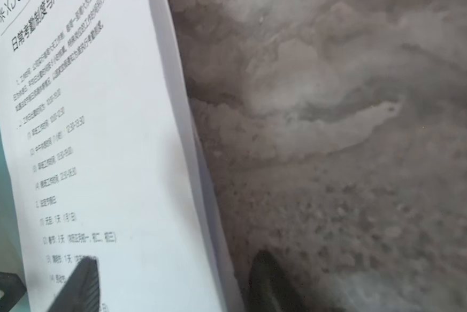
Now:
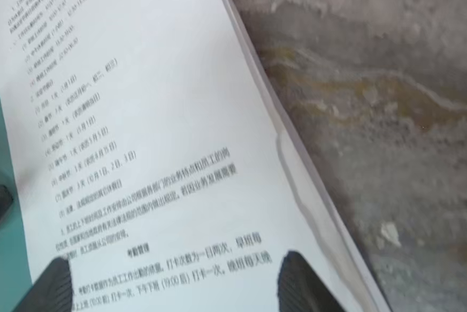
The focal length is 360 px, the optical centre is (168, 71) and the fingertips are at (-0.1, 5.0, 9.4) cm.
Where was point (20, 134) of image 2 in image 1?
[26, 221]
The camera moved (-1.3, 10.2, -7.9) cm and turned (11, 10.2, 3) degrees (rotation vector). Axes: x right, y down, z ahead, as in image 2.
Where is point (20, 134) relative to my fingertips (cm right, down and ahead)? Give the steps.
Same point in image 1: (26, 221)
Lens distortion: small
Corrected for the turn = (26, 221) rotated by (-11, -10.2, -3) degrees = (-65, 343)
Disparity in y = 343 - 134 = 209 px
Pixels from centre = 343 - 71 = 272 px
Depth = (focal length · move down - pixels from centre · move ahead) / disparity = (360 · 10.2 - 272 · (-7.9)) / 209 = (3672 - (-2148.8)) / 209 = 5820.8 / 209 = 27.9 cm
Right of the camera ≈ -11.3 cm
Down from the camera ≈ 4.5 cm
From the fingertips = (right, down, depth) - fingertips = (-11.3, 4.5, 27.9) - (-0.1, 5.0, 9.4) = (-11.2, -0.5, 18.5) cm
Between the fingers? no
